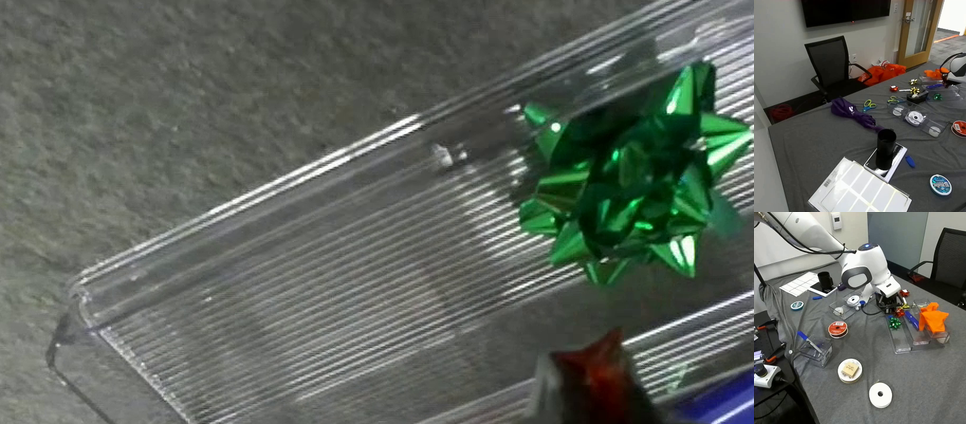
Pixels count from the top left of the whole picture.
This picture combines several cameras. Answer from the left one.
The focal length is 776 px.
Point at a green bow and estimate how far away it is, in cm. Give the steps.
Pixel: (630, 184)
Edges: (534, 183), (733, 165)
Size in the image = sqrt((733 - 534)^2 + (183 - 165)^2) = 200 px
True size ≈ 5.8 cm
Depth = focal length * true size / size in the image = 776 * 5.8 / 200 = 22.5 cm
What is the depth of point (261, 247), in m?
0.246
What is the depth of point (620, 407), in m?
0.141
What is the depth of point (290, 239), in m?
0.245
